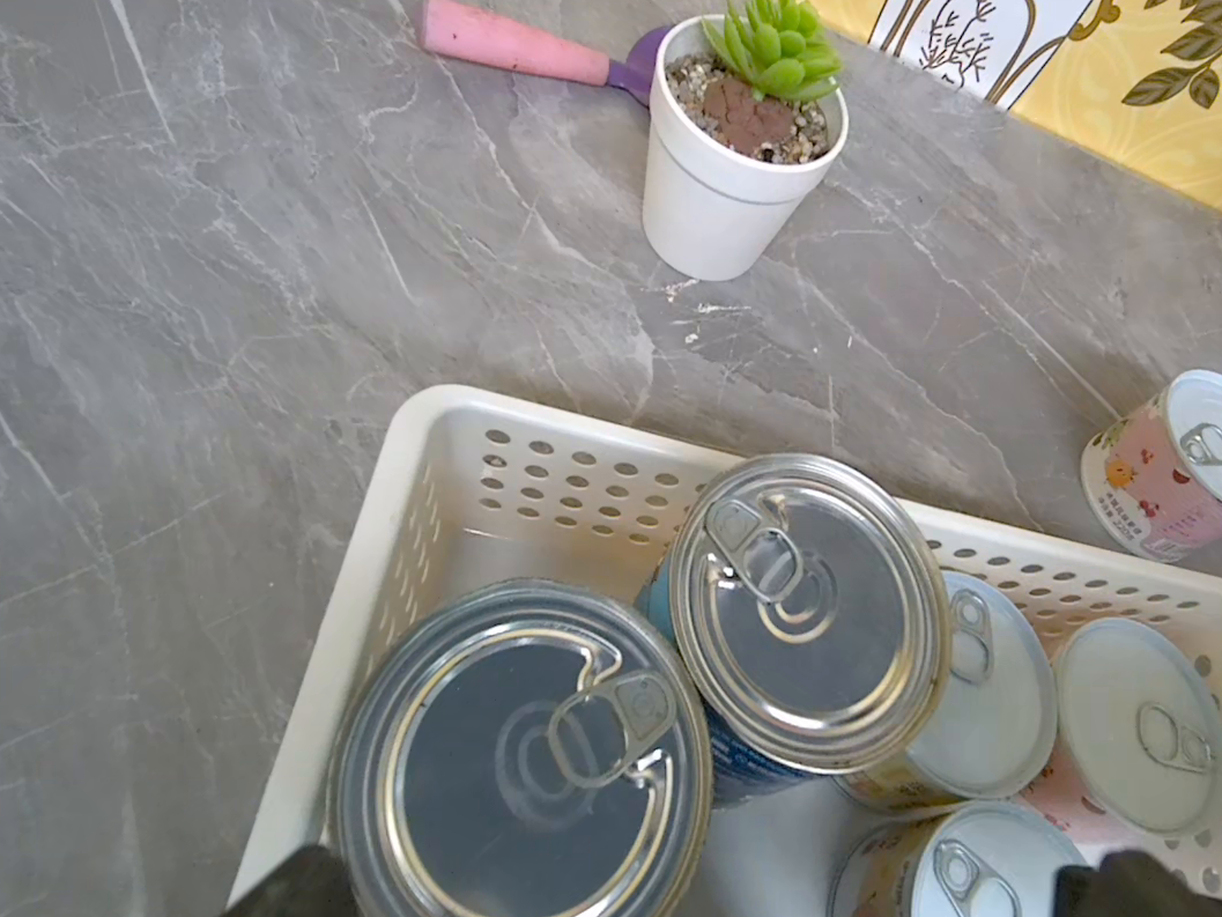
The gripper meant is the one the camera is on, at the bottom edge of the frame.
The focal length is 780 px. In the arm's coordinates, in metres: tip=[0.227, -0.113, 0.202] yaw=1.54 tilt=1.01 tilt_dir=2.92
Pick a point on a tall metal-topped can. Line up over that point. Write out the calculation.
Tall metal-topped can: at (518, 790)
Going straight down, the gripper lands at: (586, 905)
Error right in the image ≈ -0.018 m
Error up in the image ≈ 0.021 m
Image right, in the arm's axes = (cos(yaw), sin(yaw)) = (cos(1.54), sin(1.54)) = (0.031, 1.000)
Image up, in the arm's axes = (-sin(yaw), cos(yaw)) = (-1.000, 0.031)
Move = error right × image right + error up × image up = -0.018 × (0.031, 1.000) + 0.021 × (-1.000, 0.031) = (-0.022, -0.017) m
New position = tip + move = (0.227, -0.113) + (-0.022, -0.017) = (0.205, -0.130) m
Distance to move = √((-0.022)² + (-0.017)²) = 0.028 m
Lined up to begin with (within 0.02 m)? 0.028 ≥ 0.02, so no
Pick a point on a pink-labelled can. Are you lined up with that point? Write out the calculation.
Pink-labelled can: at (1189, 466)
Going straight down, the gripper lands at: (586, 905)
Error right in the image ≈ 0.282 m
Error up in the image ≈ 0.172 m
Image right, in the arm's axes = (cos(yaw), sin(yaw)) = (cos(1.54), sin(1.54)) = (0.031, 1.000)
Image up, in the arm's axes = (-sin(yaw), cos(yaw)) = (-1.000, 0.031)
Move = error right × image right + error up × image up = 0.282 × (0.031, 1.000) + 0.172 × (-1.000, 0.031) = (-0.163, 0.287) m
New position = tip + move = (0.227, -0.113) + (-0.163, 0.287) = (0.064, 0.174) m
Distance to move = √((-0.163)² + 0.287²) = 0.330 m
Lined up (within 0.02 m)? 0.330 ≥ 0.02, so no
